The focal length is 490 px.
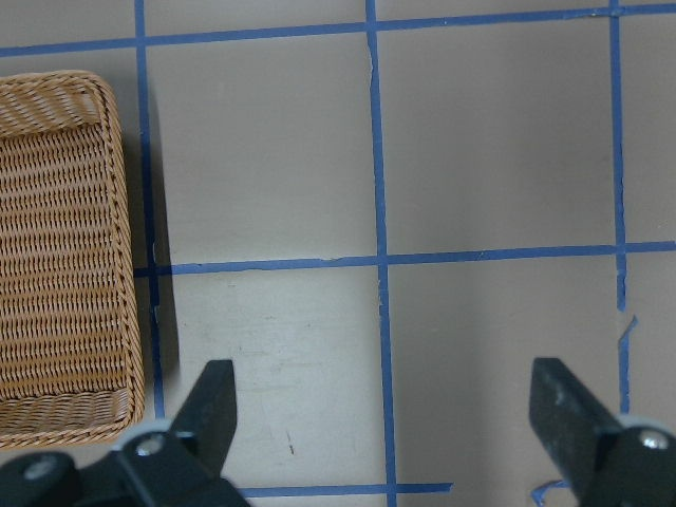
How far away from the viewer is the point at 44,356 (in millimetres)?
502

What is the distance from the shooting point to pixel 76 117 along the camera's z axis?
485 millimetres

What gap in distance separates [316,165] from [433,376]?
24.4 cm

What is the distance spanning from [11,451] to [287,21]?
0.53 meters

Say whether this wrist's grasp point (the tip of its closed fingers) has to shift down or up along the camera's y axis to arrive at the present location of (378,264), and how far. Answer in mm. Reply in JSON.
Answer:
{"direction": "up", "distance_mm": 26}

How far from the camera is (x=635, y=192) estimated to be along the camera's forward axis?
0.49m

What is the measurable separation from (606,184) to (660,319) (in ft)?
0.48

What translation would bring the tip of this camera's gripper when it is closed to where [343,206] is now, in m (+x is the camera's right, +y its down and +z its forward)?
(-0.014, -0.084, 0.338)

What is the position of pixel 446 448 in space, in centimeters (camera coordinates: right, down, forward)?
(10.1, 20.0, 50.2)

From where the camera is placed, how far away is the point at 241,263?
50.3 cm

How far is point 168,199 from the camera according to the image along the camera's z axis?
503 millimetres

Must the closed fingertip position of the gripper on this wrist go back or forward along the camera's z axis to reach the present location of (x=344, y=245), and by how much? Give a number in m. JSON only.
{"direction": "forward", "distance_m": 0.339}

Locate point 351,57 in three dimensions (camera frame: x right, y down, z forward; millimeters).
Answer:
(5, -194, 493)

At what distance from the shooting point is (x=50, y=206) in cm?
49.9

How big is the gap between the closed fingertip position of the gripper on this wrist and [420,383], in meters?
0.36

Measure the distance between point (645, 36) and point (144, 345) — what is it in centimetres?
59.0

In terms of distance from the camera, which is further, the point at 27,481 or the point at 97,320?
the point at 97,320

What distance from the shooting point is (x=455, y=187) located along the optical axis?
1.616ft

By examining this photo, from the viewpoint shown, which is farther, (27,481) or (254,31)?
(254,31)

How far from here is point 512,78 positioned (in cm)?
48.7

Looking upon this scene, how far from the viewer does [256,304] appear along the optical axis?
0.50 metres

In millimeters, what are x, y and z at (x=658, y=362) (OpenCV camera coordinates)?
(311, 111, 491)

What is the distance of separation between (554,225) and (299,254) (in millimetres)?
255

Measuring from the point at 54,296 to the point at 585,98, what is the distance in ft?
1.86
